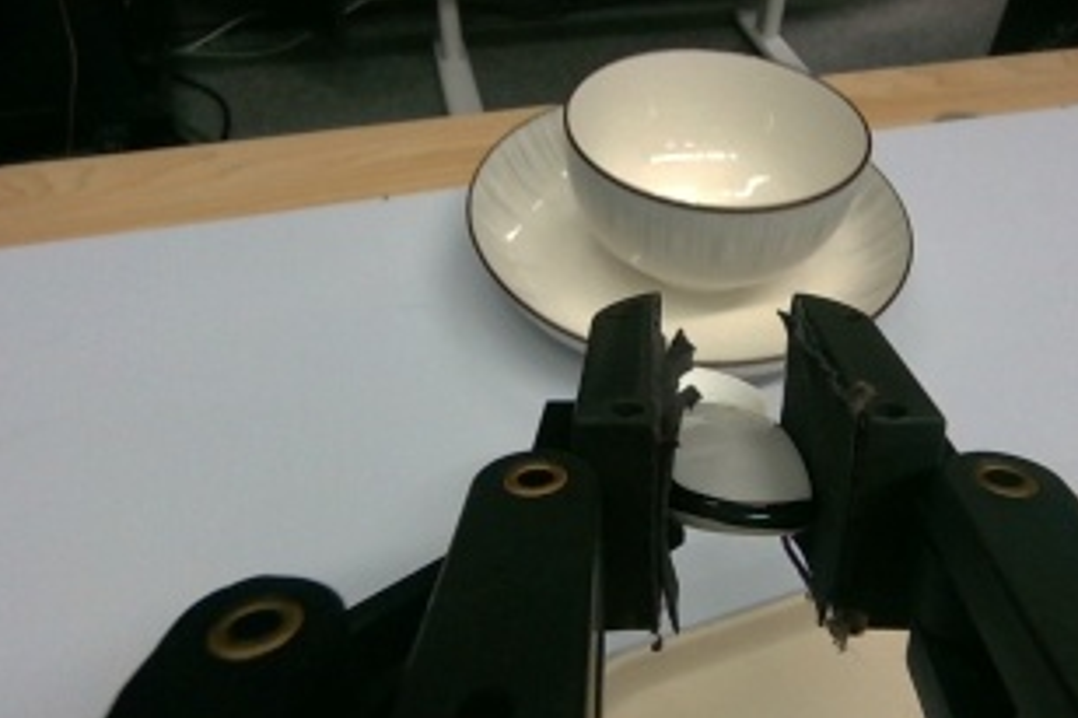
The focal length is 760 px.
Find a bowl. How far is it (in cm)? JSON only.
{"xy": [719, 155], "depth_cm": 33.0}
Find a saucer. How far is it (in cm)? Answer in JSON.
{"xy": [565, 278], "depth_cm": 31.1}
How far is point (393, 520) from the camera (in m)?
0.24
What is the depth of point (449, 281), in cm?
31.6
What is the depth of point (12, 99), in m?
1.19
